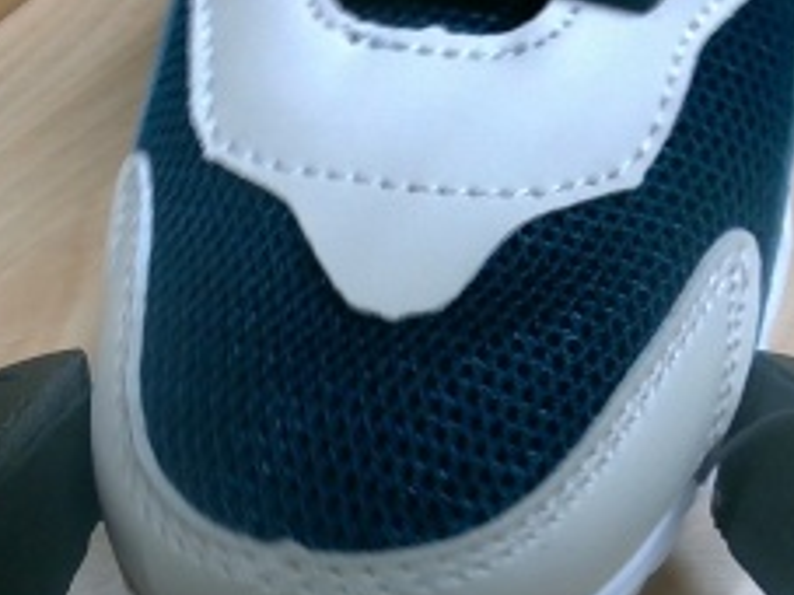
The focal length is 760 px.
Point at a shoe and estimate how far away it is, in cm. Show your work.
Location: (452, 222)
Endpoints: (99, 355), (750, 355)
Apparent span = 750 - 99 = 651 px
True span ≈ 7.3 cm
Distance from the camera = focal length * true span / apparent span = 760 * 7.3 / 651 = 8.5 cm
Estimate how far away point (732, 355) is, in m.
0.08
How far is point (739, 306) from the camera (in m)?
0.08
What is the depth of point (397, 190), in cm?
8.3
